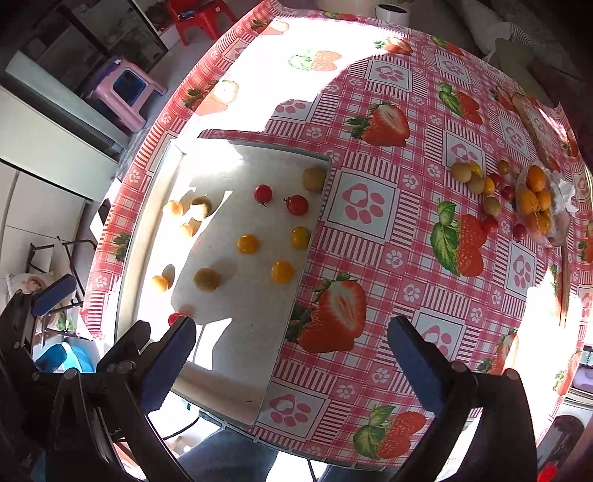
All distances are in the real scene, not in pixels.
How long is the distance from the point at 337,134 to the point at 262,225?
0.480ft

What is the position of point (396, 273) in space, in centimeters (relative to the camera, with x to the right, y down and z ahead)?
(10.9, 2.1, 22.0)

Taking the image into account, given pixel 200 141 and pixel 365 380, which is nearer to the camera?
pixel 365 380

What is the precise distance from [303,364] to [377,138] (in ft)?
0.902

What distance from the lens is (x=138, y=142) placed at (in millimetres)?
1037

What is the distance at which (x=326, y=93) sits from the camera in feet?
0.864

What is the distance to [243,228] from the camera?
0.246 m

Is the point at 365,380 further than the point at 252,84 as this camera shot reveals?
No

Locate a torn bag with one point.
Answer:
(556, 200)

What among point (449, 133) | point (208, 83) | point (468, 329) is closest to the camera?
point (468, 329)

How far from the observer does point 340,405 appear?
0.207 m

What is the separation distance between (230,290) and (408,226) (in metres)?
0.205

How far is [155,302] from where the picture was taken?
0.249 metres

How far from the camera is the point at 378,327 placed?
0.705ft

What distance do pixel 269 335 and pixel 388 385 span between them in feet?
0.471

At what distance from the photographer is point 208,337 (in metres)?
0.234

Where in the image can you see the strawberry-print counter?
(370, 185)

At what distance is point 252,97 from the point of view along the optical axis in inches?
11.00

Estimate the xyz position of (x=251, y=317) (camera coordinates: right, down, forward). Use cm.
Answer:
(-4.1, 6.7, 23.1)
